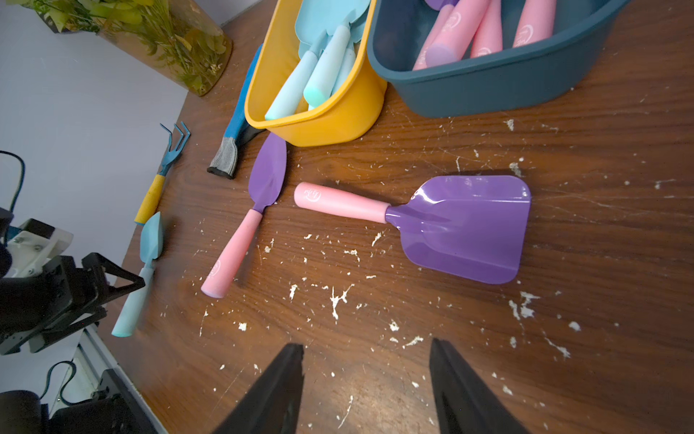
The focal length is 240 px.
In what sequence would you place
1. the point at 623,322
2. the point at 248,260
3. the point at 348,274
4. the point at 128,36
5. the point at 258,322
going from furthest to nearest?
the point at 128,36 > the point at 248,260 > the point at 258,322 > the point at 348,274 > the point at 623,322

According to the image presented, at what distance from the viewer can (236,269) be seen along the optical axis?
29.5 cm

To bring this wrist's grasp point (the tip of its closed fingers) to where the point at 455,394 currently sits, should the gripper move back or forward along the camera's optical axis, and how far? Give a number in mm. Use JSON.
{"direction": "back", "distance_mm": 25}

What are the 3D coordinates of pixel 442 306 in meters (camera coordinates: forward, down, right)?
(0.183, 0.062, 0.064)

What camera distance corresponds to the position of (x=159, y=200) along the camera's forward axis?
1.757 feet

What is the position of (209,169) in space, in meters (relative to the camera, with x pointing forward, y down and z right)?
(0.424, -0.079, -0.259)

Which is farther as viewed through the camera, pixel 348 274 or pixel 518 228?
pixel 348 274

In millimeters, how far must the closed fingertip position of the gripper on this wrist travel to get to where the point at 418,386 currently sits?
112

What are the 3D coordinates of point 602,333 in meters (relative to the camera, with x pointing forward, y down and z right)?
(0.137, 0.061, 0.138)

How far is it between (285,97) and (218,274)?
20.7 cm

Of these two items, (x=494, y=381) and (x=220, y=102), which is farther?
(x=220, y=102)

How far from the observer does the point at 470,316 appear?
0.565 ft

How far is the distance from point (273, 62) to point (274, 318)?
0.294 metres

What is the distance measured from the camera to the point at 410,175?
22.8 cm

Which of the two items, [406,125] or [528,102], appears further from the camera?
[406,125]

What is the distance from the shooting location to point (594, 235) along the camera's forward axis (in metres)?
0.150

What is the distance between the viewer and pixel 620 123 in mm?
158

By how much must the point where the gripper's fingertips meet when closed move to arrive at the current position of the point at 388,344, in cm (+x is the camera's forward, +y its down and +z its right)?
(10.1, 4.4, 2.3)

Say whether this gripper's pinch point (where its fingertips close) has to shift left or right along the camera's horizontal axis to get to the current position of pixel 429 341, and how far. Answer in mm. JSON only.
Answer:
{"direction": "right", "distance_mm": 52}

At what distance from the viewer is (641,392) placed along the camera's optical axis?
124 millimetres

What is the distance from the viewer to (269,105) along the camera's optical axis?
0.301 meters

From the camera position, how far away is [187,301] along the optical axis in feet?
1.209

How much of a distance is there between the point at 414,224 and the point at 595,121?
13.8cm

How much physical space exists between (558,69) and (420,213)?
0.401ft

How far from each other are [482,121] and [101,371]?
2.282 ft

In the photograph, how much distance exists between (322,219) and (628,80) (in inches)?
10.25

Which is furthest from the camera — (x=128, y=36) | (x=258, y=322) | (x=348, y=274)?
(x=128, y=36)
